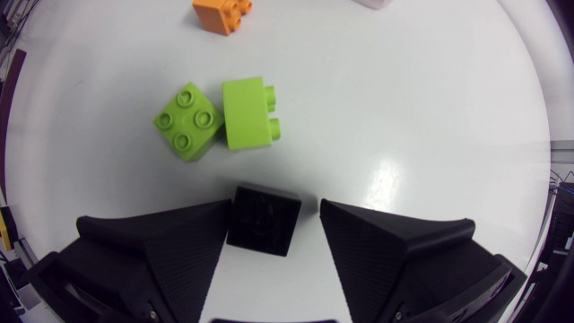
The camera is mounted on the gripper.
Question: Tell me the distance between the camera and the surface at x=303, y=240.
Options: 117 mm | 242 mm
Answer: 117 mm

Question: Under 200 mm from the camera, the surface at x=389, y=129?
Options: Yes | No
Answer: Yes

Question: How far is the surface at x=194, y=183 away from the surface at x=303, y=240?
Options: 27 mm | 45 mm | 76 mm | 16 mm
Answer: 76 mm

